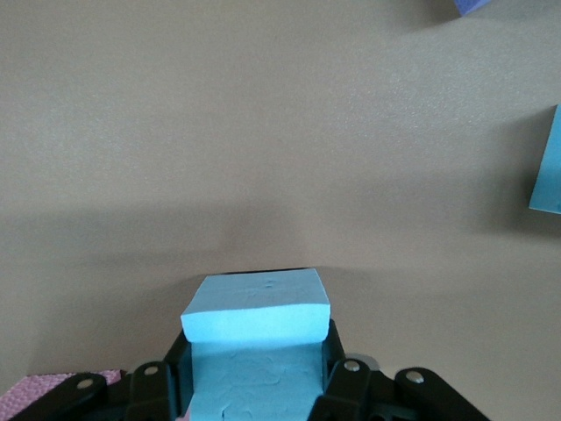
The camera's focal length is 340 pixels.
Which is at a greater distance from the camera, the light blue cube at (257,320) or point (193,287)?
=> Point (193,287)
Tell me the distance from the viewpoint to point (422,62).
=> Roughly 18.2 centimeters
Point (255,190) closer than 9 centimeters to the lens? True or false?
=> False
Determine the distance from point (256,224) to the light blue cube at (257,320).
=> Roughly 6.9 centimeters
